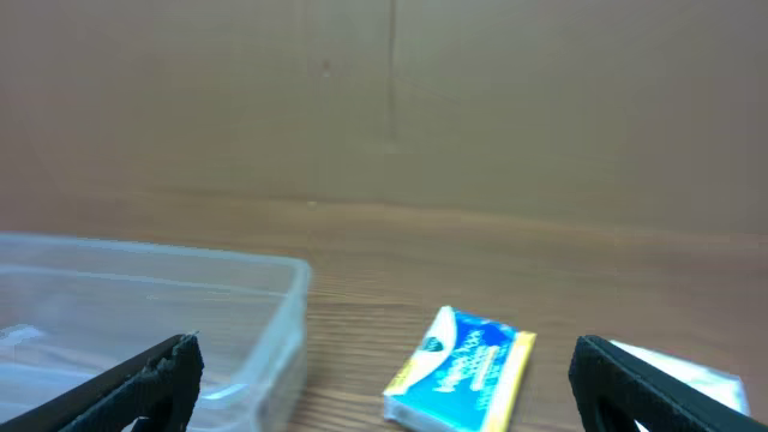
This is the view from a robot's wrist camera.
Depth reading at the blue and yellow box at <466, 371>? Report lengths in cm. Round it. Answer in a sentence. Seen from the camera, the blue and yellow box at <466, 371> lies at a depth of 29 cm.
